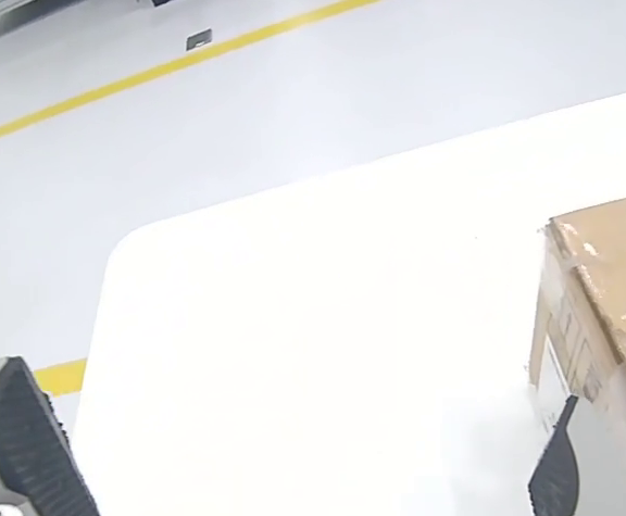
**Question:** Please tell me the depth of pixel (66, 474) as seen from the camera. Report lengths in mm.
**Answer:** 99 millimeters.

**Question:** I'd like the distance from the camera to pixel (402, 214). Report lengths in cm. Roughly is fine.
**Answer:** 52 centimeters.

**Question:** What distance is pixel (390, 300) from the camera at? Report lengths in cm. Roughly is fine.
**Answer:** 46 centimeters.

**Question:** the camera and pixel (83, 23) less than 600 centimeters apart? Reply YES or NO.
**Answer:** YES.

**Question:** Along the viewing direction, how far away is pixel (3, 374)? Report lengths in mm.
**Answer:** 92 millimeters.

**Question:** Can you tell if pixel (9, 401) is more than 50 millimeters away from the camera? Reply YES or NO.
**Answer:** YES.

